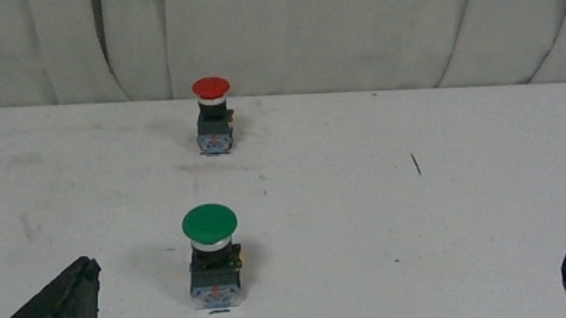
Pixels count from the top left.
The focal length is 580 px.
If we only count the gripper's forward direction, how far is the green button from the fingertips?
about 23.1 cm
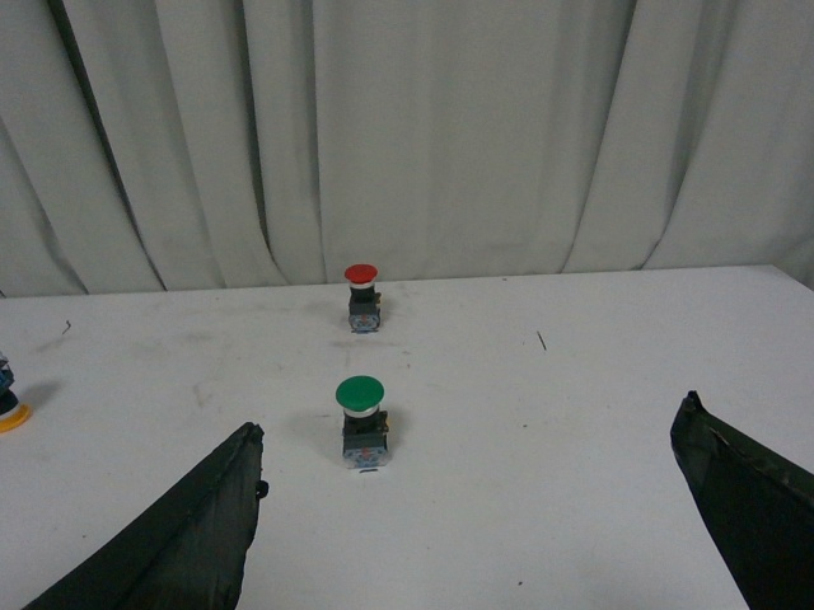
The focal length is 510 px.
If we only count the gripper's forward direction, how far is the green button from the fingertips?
about 23.2 cm
